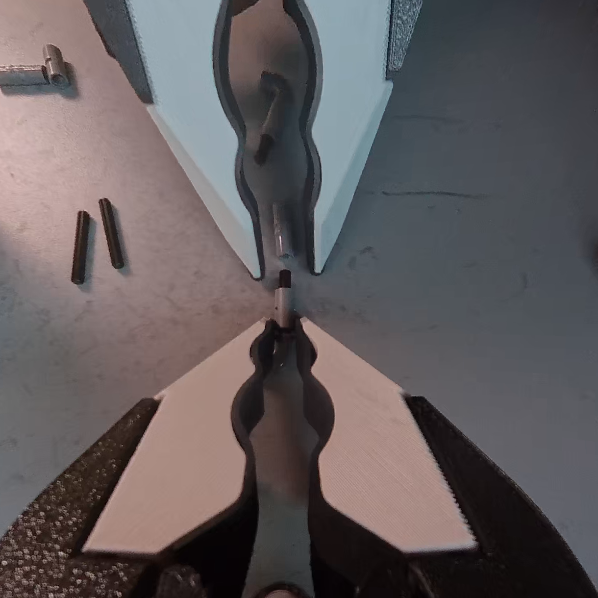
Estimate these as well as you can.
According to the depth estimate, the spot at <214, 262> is seventeen centimetres from the camera.
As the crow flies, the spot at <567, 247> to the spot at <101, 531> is nineteen centimetres.
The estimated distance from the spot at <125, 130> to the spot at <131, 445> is sixteen centimetres.
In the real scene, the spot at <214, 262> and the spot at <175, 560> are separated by twelve centimetres, point to point.
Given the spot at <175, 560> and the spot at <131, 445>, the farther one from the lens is the spot at <131, 445>.
